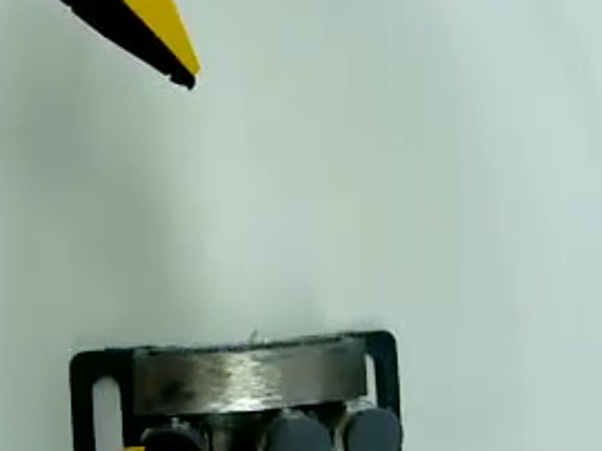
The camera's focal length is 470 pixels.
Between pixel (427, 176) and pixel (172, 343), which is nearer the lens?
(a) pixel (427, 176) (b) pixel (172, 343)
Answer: b
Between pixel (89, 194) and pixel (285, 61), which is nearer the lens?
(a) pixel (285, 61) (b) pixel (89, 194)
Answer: b
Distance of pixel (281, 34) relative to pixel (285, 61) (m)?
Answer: 0.018 m.
